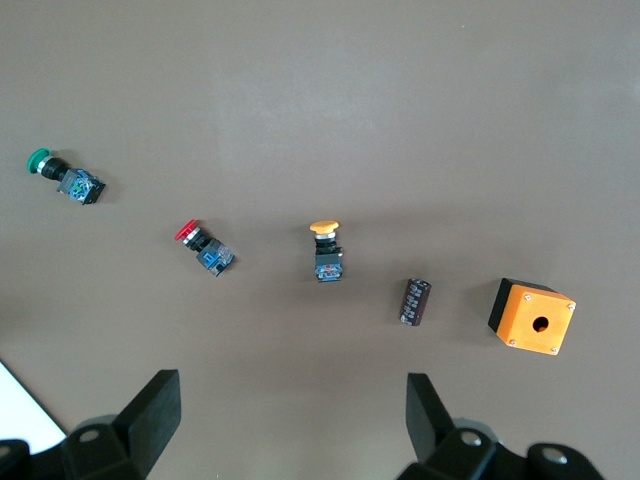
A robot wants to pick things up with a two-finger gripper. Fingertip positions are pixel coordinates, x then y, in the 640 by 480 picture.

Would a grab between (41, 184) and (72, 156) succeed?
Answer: Yes

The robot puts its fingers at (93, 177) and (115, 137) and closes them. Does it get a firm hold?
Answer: No

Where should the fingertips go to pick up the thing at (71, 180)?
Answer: [[61, 195], [78, 160]]

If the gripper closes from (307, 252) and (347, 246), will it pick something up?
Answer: Yes

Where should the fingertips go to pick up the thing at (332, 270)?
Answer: [[307, 251], [348, 247]]

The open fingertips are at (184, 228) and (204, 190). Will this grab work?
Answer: No

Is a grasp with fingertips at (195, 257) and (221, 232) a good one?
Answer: Yes

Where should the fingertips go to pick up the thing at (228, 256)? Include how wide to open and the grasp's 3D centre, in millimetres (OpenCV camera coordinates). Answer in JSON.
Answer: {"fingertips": [[184, 223], [231, 267]], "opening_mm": 89, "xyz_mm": [-160, 6, 541]}

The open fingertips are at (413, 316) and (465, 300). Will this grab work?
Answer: No

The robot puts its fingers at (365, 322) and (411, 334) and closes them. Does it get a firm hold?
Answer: No

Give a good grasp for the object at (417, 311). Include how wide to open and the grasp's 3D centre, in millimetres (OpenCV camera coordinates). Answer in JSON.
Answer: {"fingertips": [[397, 295], [428, 303]], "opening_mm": 47, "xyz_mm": [130, 84, 556]}

